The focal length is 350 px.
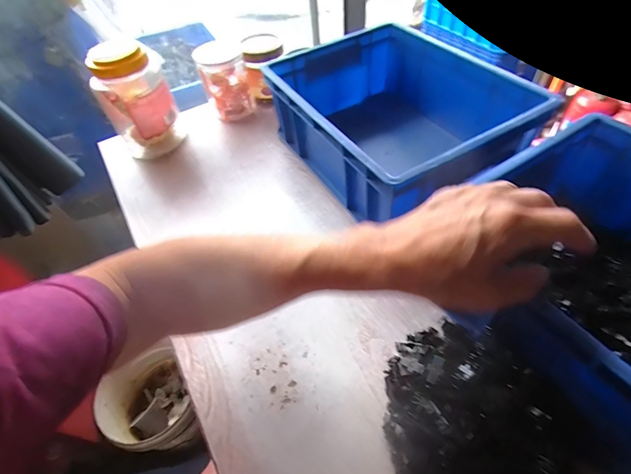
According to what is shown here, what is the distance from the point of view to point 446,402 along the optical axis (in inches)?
12.04

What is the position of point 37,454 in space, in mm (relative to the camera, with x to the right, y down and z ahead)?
(-588, 460, 731)

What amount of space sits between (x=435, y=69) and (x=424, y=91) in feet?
0.143

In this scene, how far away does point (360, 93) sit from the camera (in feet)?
2.200

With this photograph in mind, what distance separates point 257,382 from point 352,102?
1.768ft

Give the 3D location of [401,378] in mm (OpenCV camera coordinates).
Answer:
(87, 142, 347)

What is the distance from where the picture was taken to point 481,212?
0.228 m

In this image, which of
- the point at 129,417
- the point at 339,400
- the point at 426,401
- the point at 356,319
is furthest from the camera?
the point at 129,417

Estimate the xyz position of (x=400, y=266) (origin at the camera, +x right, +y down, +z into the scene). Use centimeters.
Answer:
(5.7, 2.0, 23.4)

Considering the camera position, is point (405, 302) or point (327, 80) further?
point (327, 80)

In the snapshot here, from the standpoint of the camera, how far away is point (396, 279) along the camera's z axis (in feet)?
0.776

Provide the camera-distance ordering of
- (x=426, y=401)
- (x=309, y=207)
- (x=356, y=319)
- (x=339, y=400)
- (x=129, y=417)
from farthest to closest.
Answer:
(x=129, y=417), (x=309, y=207), (x=356, y=319), (x=339, y=400), (x=426, y=401)

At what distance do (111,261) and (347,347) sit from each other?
24.7cm

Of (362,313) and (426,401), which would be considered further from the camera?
(362,313)

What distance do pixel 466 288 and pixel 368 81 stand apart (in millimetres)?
539

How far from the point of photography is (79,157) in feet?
3.906

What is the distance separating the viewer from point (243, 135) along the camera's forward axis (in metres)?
0.668

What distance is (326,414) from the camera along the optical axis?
344mm

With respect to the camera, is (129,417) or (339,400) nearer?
(339,400)

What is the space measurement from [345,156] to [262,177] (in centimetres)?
19.3

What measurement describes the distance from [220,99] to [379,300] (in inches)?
19.07

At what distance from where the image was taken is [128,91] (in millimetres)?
563

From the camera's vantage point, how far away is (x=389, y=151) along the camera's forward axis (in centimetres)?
57.9
